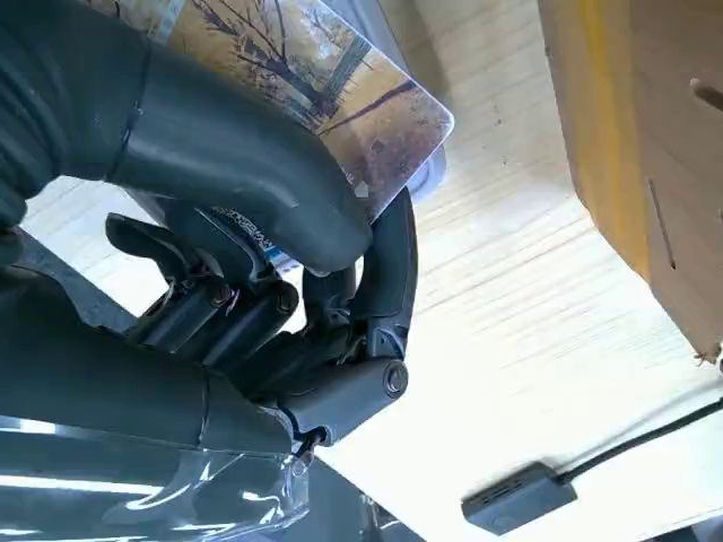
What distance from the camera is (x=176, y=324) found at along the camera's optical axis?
13.6 centimetres

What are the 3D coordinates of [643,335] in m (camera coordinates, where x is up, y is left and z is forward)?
(-0.035, -0.152, 0.260)

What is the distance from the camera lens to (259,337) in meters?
0.140

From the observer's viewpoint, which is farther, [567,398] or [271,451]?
[567,398]

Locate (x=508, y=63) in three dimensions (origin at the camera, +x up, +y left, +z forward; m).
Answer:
(0.066, -0.047, 0.155)

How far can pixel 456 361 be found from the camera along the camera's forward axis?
0.832ft

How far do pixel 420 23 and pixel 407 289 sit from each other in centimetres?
7.9

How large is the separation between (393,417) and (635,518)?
0.325m

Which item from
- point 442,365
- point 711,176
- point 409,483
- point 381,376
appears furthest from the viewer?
point 409,483

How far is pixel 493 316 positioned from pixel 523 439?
5.03 inches

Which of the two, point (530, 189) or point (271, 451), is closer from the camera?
point (271, 451)

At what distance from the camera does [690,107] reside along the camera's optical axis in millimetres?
90

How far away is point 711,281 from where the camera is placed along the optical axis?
0.361ft

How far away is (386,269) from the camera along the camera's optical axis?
0.131 metres

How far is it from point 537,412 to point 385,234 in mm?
218

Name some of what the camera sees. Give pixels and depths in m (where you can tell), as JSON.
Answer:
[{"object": "card", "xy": [336, 79]}, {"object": "dark block", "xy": [517, 495], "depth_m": 0.342}]

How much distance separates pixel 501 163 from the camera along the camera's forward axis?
0.179 m

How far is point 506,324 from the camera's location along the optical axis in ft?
0.783
